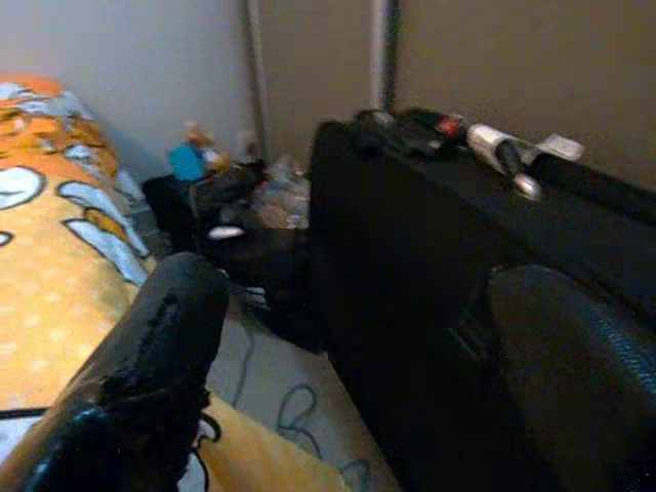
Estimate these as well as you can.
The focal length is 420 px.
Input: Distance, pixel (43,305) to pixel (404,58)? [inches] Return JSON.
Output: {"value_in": 31}
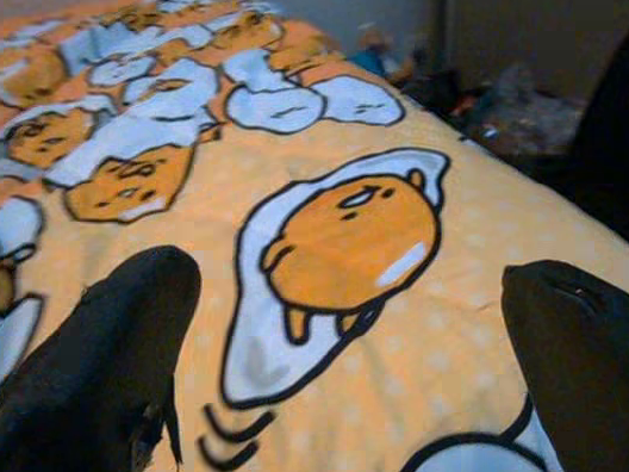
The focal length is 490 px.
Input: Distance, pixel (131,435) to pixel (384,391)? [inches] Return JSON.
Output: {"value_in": 8}
